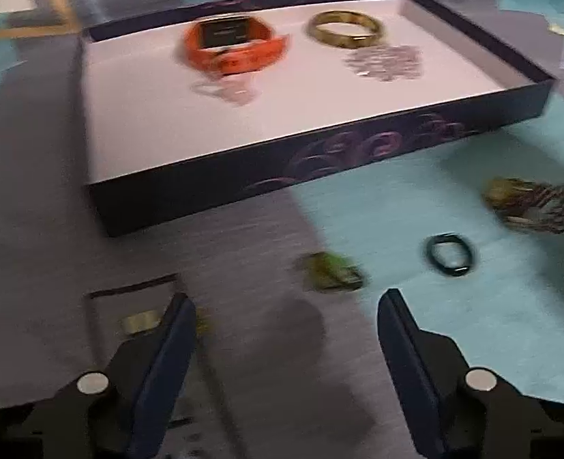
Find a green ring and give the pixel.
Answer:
[335, 273]

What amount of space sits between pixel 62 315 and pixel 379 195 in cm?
15.3

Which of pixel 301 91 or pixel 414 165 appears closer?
pixel 414 165

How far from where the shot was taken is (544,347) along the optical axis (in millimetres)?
145

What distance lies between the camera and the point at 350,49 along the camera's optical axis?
0.296 meters

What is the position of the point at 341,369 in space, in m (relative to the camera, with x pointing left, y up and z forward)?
(-0.021, -0.050, 0.143)

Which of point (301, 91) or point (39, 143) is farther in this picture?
point (301, 91)

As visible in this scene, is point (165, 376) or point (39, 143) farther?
point (39, 143)

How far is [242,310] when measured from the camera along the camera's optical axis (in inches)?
6.21

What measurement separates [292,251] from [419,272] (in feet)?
0.179

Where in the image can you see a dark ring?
(451, 255)

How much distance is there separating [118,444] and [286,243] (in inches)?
4.85

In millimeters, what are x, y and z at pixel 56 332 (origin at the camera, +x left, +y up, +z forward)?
(88, -42, 145)

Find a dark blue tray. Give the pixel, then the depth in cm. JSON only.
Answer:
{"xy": [318, 169], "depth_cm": 20.0}

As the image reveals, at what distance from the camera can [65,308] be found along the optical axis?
6.00 inches

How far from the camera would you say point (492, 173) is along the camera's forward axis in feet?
0.698

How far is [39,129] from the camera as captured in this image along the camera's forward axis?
0.744ft

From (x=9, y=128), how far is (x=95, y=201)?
0.134 m

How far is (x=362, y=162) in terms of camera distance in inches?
8.22

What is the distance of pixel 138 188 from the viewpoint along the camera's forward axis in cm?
16.4
